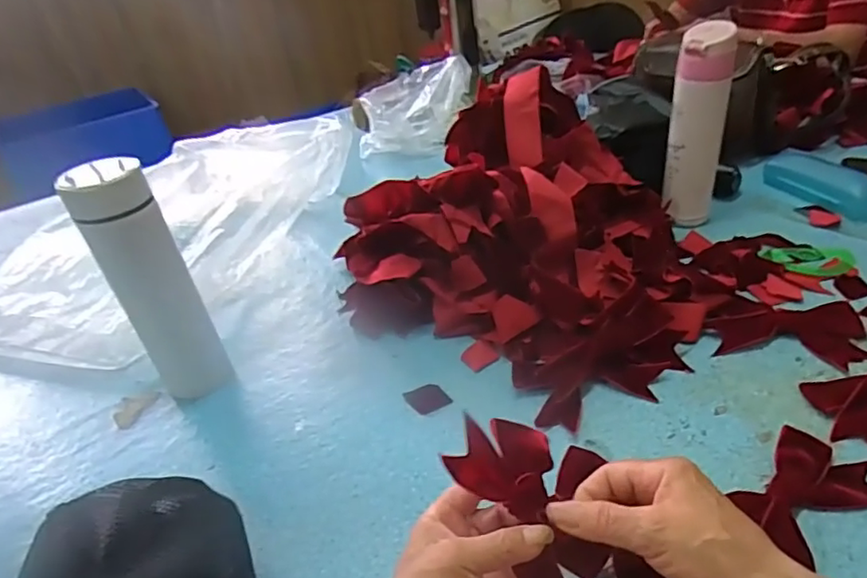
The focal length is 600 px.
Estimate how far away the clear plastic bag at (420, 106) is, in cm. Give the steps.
Edge pixels: (355, 100), (470, 100)
Physical span ~ 19.8 cm
Apparent span = 470 - 355 = 115 px
Distance = focal length * physical span / apparent span = 600 * 19.8 / 115 = 103.3 cm
